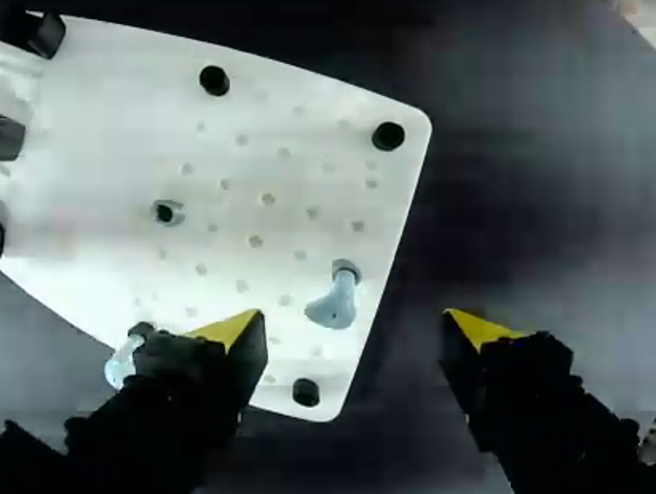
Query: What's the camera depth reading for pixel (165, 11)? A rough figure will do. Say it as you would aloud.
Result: thirteen centimetres
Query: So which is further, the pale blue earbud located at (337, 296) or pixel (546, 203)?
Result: pixel (546, 203)
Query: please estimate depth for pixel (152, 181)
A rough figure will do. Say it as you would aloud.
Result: fourteen centimetres
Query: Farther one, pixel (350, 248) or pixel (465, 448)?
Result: pixel (465, 448)
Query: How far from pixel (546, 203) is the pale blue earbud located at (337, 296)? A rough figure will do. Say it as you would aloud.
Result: thirteen centimetres
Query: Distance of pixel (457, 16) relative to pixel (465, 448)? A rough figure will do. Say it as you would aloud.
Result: twenty-six centimetres
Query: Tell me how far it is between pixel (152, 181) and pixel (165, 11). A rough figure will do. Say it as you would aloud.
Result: nine centimetres
